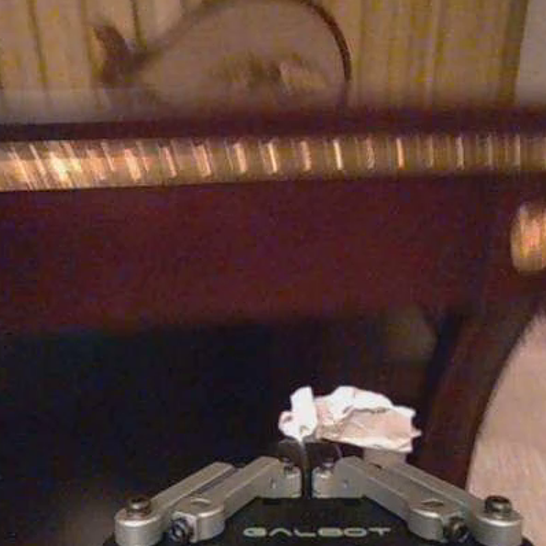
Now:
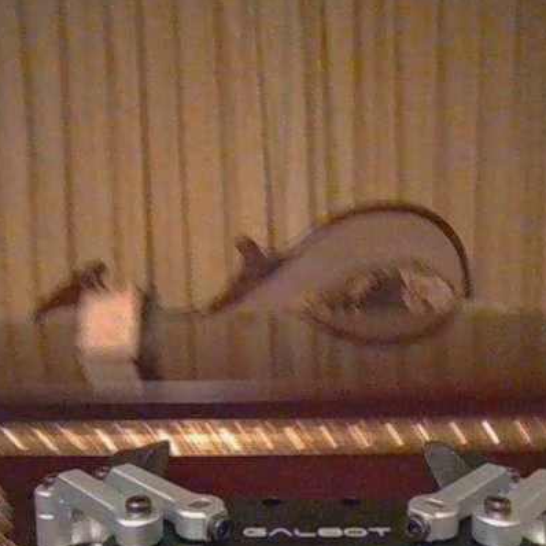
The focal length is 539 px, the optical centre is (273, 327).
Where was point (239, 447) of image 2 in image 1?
[68, 174]
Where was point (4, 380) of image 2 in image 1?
out of view
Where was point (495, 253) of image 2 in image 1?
[380, 54]
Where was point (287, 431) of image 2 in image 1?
[121, 153]
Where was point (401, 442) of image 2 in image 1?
[246, 164]
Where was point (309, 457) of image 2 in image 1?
[148, 183]
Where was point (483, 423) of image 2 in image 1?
[330, 142]
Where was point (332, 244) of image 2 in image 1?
[206, 32]
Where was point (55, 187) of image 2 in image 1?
out of view
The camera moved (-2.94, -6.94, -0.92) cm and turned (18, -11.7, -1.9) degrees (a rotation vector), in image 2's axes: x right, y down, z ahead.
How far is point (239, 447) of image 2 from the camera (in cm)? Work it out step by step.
Match in image 1: (68, 174)
Lens distortion: small
With the camera's turn undone = (68, 174) rotated by (-18, 11.7, 1.9) degrees = (194, 347)
Disparity in y = 347 - 447 = -100 px
Pixels from centre = 347 - 327 = 20 px
Depth = (focal length · move down - pixels from centre · move ahead) / disparity = (539 · (-6.94) - 20 · (-0.92)) / (-100) = (-3740.66 - (-18.4)) / (-100) = -3722.26 / (-100) = 37.2 cm
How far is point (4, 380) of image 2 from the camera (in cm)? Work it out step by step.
Match in image 1: out of view, so can't triangulate
Depth by eye ≈ 39.6 cm
